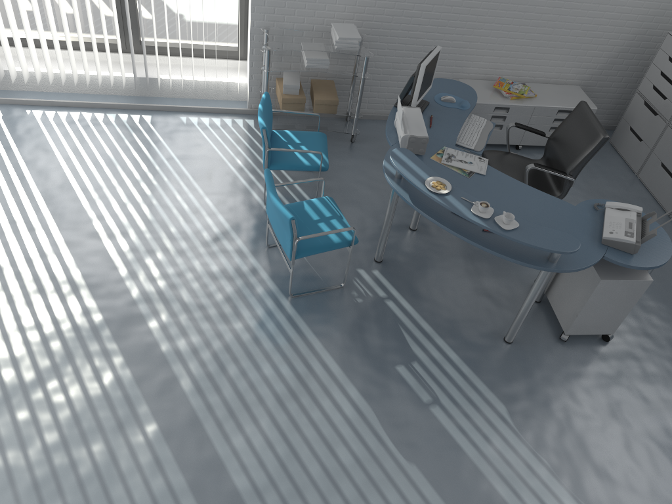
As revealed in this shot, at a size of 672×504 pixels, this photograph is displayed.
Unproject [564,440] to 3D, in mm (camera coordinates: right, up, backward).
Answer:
(1319, -1088, -3356)

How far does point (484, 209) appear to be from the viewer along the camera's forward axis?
327cm

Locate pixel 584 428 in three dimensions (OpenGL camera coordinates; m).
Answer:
(1.46, -1.04, -3.43)

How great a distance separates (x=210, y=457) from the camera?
119 inches

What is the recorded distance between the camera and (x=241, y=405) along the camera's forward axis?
3.25 m

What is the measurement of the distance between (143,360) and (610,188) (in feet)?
14.0

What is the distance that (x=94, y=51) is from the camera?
4903 mm

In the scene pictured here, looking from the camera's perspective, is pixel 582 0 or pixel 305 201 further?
pixel 582 0

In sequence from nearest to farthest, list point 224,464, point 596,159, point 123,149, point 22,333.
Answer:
point 224,464, point 22,333, point 123,149, point 596,159

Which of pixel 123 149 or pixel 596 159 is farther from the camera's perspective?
pixel 596 159

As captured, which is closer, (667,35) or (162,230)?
(162,230)

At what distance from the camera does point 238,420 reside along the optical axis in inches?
125

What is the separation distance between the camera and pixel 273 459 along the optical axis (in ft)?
10.0

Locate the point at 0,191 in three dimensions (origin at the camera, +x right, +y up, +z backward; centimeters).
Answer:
(-244, 44, -423)

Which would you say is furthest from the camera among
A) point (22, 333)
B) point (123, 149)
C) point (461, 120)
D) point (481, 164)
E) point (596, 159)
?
point (596, 159)

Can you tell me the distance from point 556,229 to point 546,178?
1160 millimetres

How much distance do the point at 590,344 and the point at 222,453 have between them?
8.21 feet

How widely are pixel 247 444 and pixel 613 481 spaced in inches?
79.4

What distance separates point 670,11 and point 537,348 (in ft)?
11.7

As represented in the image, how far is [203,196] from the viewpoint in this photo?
4.48m

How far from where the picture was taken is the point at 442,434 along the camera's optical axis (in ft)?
10.8

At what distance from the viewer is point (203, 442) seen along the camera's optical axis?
3.07 metres

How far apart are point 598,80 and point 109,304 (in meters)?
4.89
